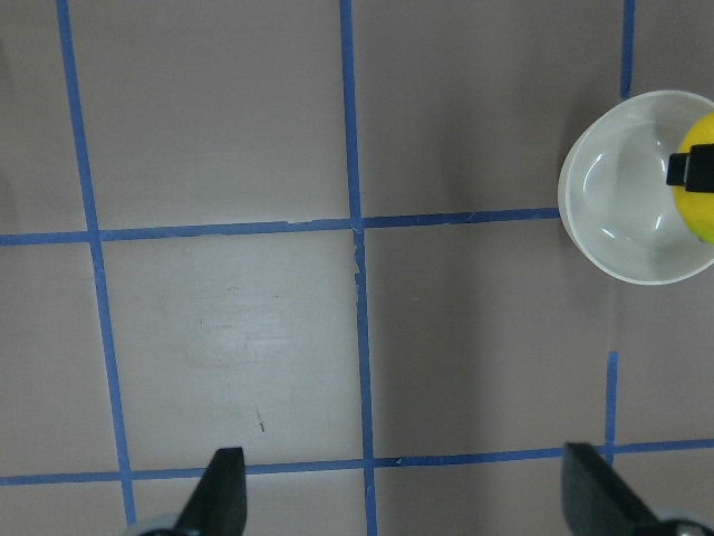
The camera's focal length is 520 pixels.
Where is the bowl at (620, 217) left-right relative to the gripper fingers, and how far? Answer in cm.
right 22.2cm

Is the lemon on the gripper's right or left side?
right

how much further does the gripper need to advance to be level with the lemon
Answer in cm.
19.4cm

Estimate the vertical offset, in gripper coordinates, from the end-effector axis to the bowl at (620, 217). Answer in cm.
up 7.0cm

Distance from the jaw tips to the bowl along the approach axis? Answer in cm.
32.0cm

